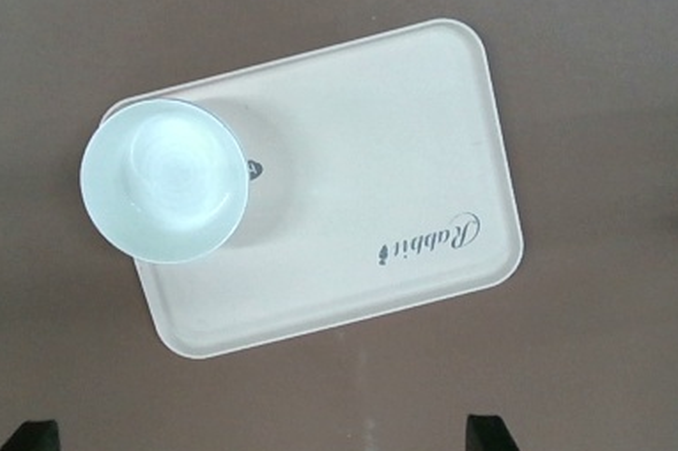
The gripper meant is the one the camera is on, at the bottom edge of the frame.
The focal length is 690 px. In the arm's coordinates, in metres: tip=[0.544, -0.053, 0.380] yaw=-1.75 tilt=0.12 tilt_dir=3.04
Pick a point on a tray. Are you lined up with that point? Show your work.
Tray: at (395, 167)
Going straight down, the gripper lands at: (291, 149)
Gap right in the image ≈ 0.082 m
Gap up in the image ≈ -0.017 m
Image right, in the arm's axes = (cos(yaw), sin(yaw)) = (cos(-1.75), sin(-1.75)) = (-0.178, -0.984)
Image up, in the arm's axes = (-sin(yaw), cos(yaw)) = (0.984, -0.178)
Move = gap right * image right + gap up * image up = 0.082 * (-0.178, -0.984) + (-0.017) * (0.984, -0.178) = (-0.031, -0.078) m
Target = tip + move = (0.544, -0.053) + (-0.031, -0.078) = (0.513, -0.131) m
Distance to move = sqrt((-0.031)^2 + (-0.078)^2) = 0.084 m
Lined up (within 0.02 m)? 0.084 >= 0.02, so no
